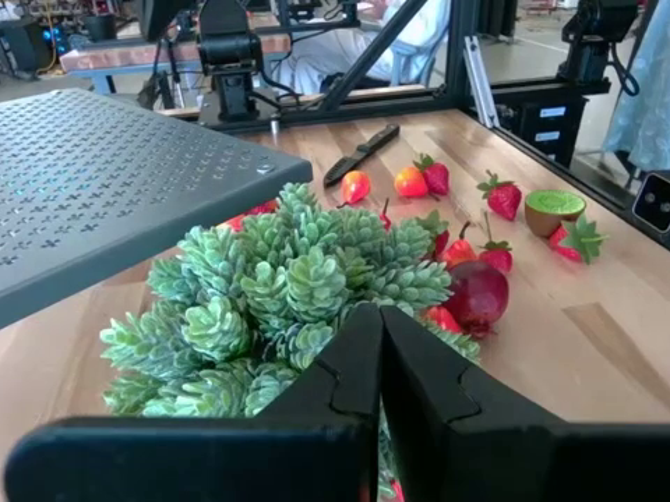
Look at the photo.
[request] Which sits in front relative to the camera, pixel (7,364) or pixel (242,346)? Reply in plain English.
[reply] Pixel (242,346), I think.
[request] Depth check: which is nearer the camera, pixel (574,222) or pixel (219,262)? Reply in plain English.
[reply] Pixel (219,262) is in front.
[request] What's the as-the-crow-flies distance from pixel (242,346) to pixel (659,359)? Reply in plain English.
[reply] Around 29.9 cm.
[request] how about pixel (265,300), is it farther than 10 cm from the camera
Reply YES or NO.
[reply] YES
